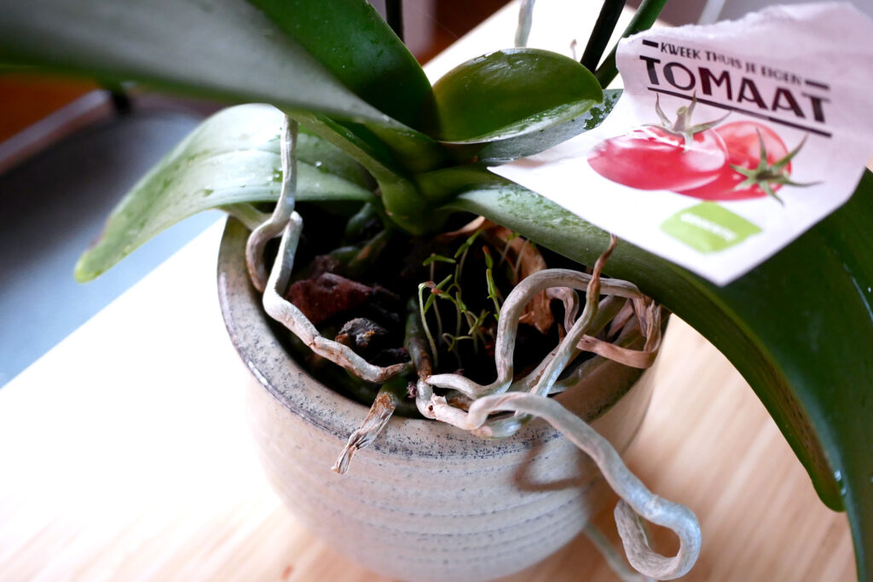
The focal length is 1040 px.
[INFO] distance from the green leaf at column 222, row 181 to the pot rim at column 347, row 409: 9 cm
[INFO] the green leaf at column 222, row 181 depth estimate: 34 cm
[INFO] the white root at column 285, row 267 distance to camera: 33 cm
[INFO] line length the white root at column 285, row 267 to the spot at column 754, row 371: 14 cm
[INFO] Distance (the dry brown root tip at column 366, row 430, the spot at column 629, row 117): 12 cm
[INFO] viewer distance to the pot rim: 30 cm
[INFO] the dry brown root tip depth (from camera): 29 cm
